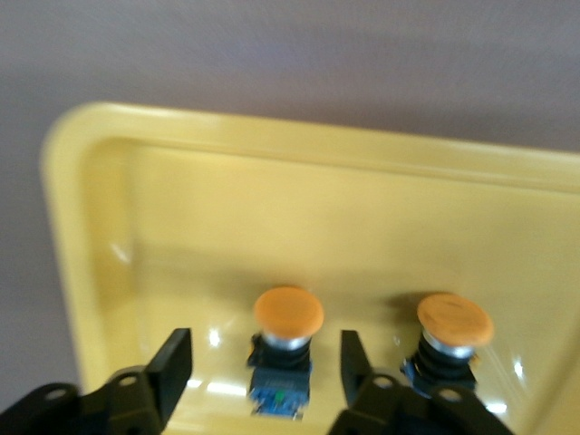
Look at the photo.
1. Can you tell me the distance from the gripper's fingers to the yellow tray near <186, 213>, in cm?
Distance from the claw tips to the yellow tray near <186, 213> is estimated at 8.7cm.
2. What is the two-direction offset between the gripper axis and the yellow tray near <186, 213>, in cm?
The alignment correction needed for the yellow tray near <186, 213> in the gripper's frame is 4.9cm to the left and 5.8cm up.
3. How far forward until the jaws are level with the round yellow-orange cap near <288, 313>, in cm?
Ignoring sideways offset, the round yellow-orange cap near <288, 313> is ahead of the fingertips along the gripper's axis by 3.3cm.
